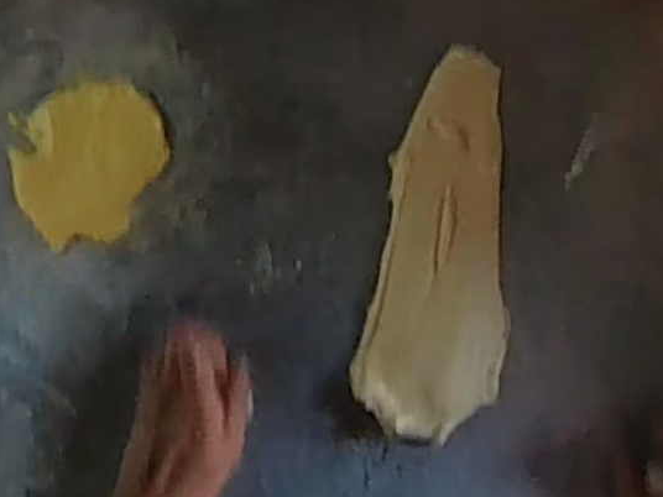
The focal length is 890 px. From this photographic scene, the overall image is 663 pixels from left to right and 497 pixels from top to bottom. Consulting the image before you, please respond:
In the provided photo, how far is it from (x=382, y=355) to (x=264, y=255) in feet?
0.36

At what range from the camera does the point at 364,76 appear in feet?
2.13

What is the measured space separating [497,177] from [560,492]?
0.22 m

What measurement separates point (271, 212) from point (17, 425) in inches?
9.09

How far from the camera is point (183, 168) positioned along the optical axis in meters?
0.64

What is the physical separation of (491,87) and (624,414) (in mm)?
248

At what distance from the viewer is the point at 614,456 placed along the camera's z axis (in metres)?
0.62

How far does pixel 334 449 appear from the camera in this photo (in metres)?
0.62

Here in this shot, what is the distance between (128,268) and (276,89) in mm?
168

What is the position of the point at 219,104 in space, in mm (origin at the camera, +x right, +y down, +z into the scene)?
(-81, -104, 642)

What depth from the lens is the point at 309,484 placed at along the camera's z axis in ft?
2.02

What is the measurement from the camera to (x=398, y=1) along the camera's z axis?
0.67 metres

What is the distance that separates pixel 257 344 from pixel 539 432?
20.5cm

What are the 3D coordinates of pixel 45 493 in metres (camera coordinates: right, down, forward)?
(-0.197, 0.169, 0.615)

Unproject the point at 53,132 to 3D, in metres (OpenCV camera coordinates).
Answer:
(-0.200, -0.083, 0.639)

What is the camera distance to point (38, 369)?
625 millimetres

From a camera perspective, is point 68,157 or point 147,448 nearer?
point 147,448

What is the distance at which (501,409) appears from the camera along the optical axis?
0.62 meters

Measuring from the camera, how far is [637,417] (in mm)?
619

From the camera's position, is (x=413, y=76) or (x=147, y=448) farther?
(x=413, y=76)

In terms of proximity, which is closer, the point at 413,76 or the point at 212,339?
the point at 212,339
